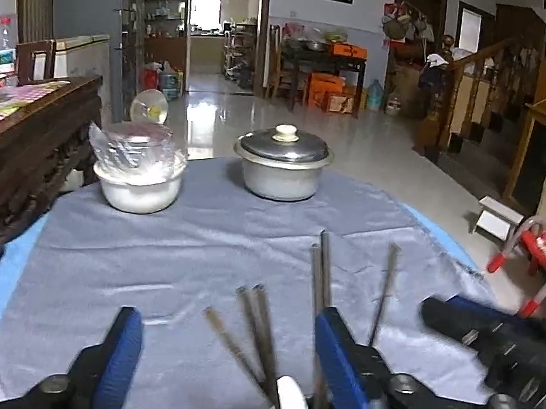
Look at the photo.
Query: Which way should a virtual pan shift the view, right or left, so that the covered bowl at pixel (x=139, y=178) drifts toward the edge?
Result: right
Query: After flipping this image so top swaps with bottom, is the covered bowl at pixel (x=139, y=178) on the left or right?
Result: left
